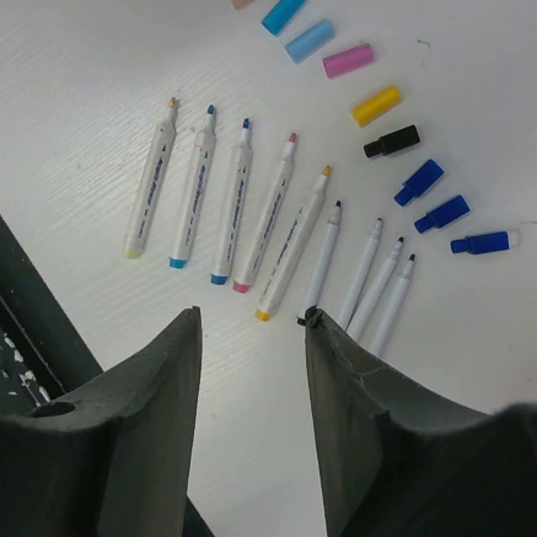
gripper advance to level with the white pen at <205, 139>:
7 inches
